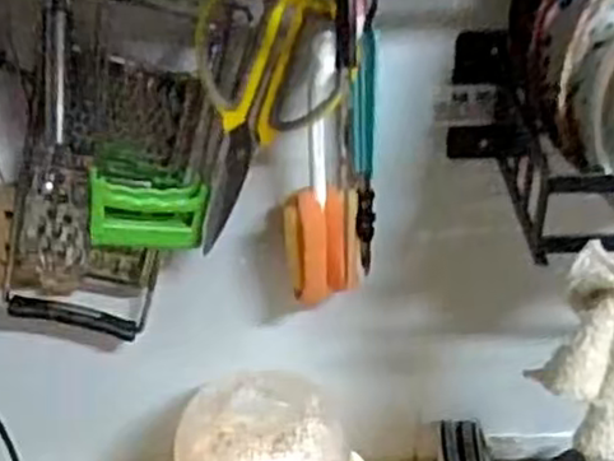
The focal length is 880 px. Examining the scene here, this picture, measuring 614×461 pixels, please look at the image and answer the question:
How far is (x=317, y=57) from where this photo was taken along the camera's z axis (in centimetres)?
54.0

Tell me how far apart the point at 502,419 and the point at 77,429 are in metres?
0.386

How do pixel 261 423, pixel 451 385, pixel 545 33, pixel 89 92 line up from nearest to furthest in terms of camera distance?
pixel 545 33
pixel 89 92
pixel 261 423
pixel 451 385

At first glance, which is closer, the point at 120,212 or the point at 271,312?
the point at 120,212

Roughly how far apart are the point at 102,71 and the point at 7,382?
13.81 inches

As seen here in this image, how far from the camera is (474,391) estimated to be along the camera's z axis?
29.69 inches

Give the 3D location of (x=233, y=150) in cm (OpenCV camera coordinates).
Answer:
(-4.7, -5.1, 56.8)

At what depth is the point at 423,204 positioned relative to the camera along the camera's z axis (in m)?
0.651

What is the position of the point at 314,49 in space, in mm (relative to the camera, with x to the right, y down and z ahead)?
(4, -109, 536)

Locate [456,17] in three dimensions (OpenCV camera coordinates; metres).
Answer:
(0.094, -0.134, 0.565)

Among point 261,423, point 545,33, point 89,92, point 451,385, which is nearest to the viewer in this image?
point 545,33

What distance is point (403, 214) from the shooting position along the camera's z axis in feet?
2.148

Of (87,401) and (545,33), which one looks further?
(87,401)

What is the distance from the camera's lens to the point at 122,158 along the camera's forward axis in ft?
1.964

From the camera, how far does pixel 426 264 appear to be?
0.681 metres

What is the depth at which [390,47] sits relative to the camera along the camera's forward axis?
57.1 cm

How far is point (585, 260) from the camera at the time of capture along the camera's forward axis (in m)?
0.474

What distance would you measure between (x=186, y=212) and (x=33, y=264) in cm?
13.0

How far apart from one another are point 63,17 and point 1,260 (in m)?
0.204

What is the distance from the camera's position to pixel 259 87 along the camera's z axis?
1.794ft

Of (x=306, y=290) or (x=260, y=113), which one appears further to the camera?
(x=306, y=290)

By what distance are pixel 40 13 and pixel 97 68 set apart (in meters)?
0.051

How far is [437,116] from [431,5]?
83 mm
